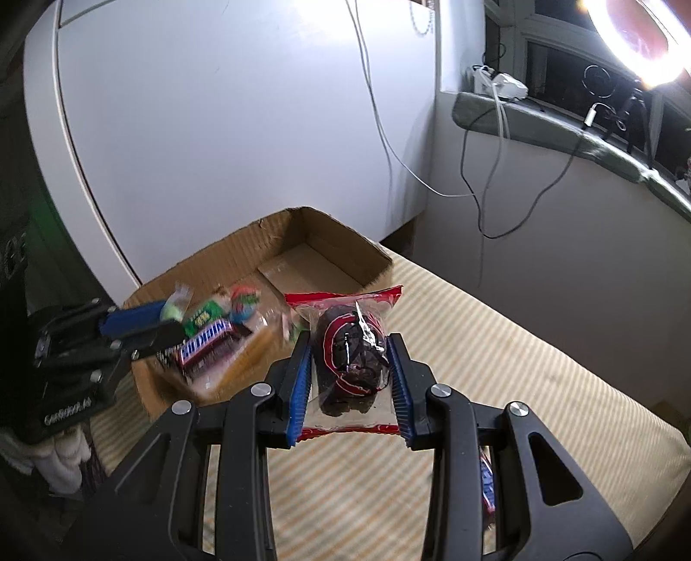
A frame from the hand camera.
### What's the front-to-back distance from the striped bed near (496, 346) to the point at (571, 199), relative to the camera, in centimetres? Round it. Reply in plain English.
The offset in depth of the point at (571, 199) relative to the striped bed near (496, 346) is 13 centimeters.

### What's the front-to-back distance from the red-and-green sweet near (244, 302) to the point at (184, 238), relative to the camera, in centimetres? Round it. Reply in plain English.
The offset in depth of the point at (184, 238) relative to the red-and-green sweet near (244, 302) is 5 centimeters.

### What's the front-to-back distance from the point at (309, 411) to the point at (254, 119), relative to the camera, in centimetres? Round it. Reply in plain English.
The offset in depth of the point at (254, 119) relative to the point at (309, 411) is 16 centimeters.

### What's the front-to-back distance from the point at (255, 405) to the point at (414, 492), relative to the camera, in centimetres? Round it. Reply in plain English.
The offset in depth of the point at (414, 492) relative to the point at (255, 405) is 8 centimeters.

